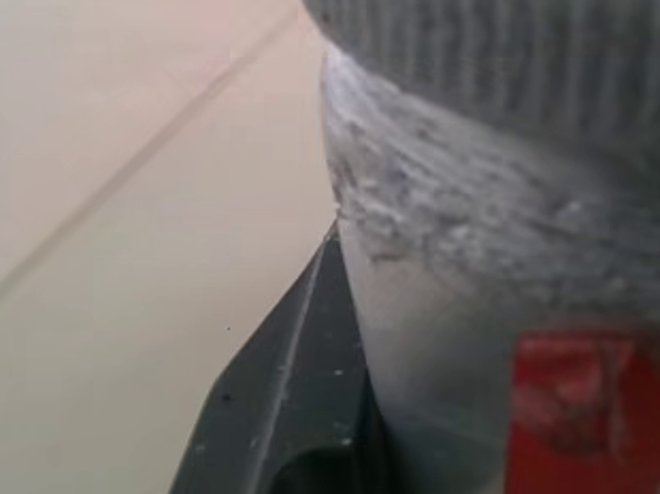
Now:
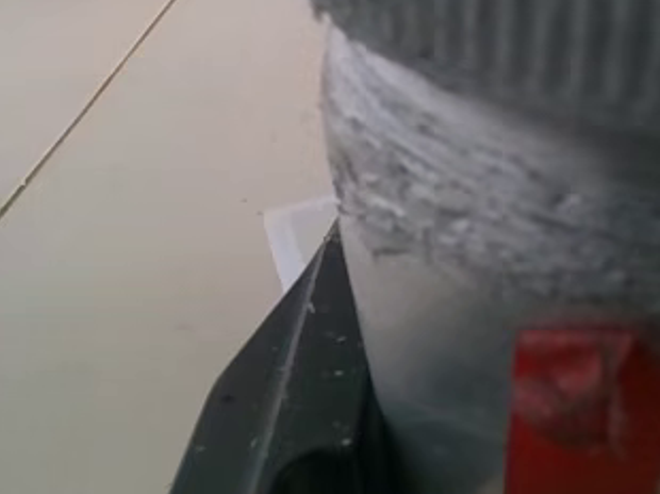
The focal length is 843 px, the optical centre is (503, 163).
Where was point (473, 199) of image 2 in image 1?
moved
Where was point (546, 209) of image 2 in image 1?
moved
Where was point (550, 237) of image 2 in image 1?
moved
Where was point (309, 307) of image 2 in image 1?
on the gripper
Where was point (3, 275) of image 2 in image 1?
[202, 133]
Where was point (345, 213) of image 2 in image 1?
on the gripper
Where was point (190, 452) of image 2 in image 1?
on the gripper
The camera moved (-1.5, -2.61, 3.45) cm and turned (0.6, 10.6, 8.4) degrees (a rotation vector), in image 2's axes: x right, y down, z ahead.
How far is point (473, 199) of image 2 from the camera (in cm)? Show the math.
Same point in image 1: it moved, so can't triangulate
Estimated depth ≈ 5.6 cm
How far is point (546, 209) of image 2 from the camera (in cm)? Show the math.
Same point in image 1: it moved, so can't triangulate
Estimated depth ≈ 5.5 cm
